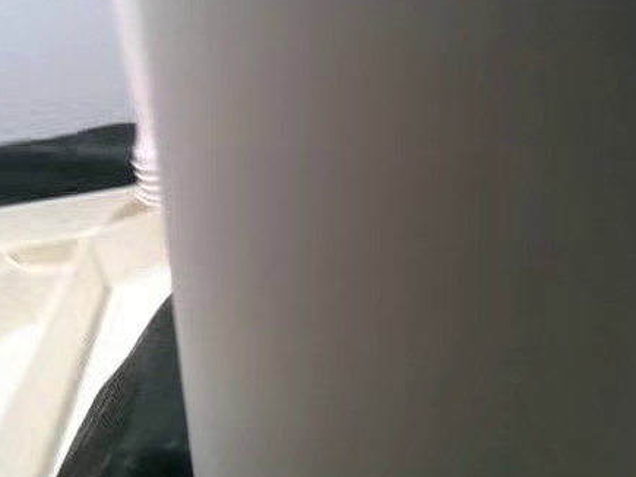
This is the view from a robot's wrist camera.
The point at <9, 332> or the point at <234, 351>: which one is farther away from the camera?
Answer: The point at <9, 332> is the more distant one.
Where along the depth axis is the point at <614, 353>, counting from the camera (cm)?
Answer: It's about 5.5 cm away.
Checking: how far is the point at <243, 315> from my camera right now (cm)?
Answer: I'd say 6.1 cm.
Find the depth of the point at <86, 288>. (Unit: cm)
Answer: Close to 28.2 cm.
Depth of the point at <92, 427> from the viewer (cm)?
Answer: Approximately 7.1 cm.
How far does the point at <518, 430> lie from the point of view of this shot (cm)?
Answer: I'd estimate 6.0 cm.
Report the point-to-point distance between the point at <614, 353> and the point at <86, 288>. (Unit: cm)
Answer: Just about 26.5 cm.
